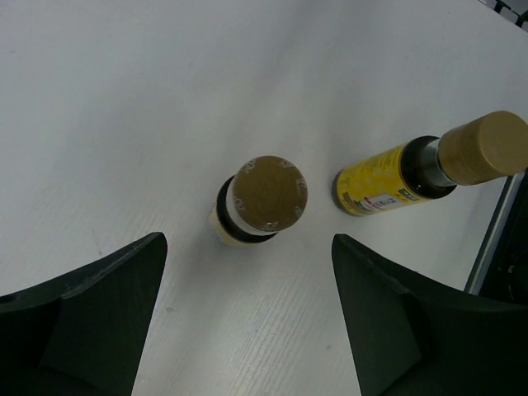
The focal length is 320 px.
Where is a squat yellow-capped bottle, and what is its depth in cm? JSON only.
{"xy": [487, 148], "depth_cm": 13.2}
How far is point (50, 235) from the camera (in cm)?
23.8
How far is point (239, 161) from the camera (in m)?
0.267
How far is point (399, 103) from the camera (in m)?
0.297
